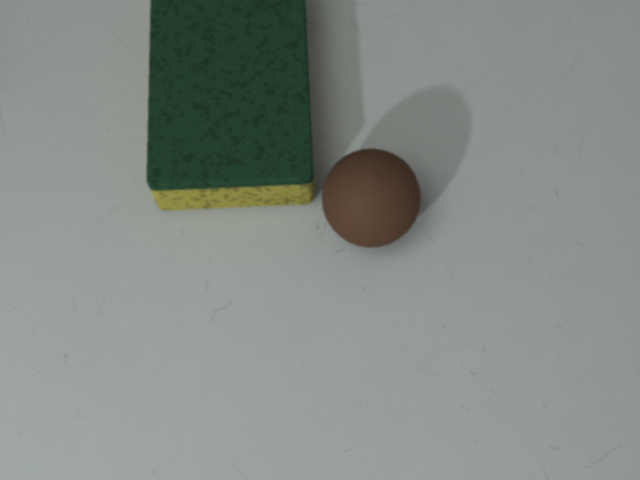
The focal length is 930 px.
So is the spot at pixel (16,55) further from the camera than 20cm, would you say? Yep.
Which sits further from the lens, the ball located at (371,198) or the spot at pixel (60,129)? The spot at pixel (60,129) is more distant.
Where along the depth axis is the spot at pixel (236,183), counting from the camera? It's roughly 36.8cm from the lens.
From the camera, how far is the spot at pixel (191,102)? 38.0cm from the camera.
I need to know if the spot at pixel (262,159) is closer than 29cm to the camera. Nope.
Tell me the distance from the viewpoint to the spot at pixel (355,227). Depth: 35.8cm.
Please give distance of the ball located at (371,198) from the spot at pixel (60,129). They're about 14.7cm apart.
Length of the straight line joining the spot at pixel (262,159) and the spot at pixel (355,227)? Roughly 4.7cm.
